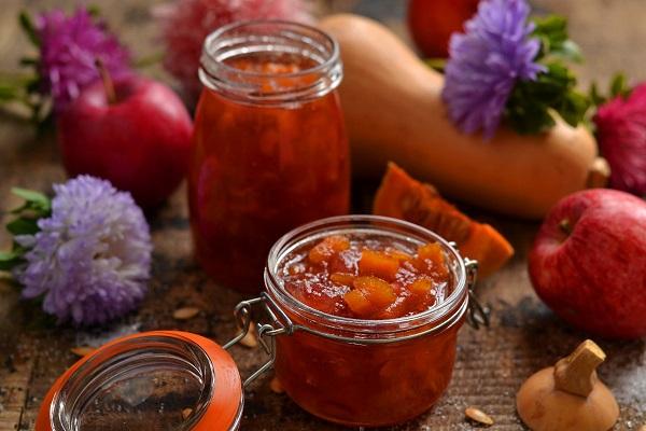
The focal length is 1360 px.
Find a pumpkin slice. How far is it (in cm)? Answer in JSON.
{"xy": [440, 219], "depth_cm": 69.9}
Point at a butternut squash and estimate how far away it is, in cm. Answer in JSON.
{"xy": [432, 137], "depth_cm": 75.1}
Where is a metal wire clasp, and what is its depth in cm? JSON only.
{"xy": [262, 329], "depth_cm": 59.9}
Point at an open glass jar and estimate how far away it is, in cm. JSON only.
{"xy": [264, 143], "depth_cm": 65.5}
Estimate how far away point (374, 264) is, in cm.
61.1
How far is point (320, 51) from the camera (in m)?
0.693
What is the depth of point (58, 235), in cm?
65.7
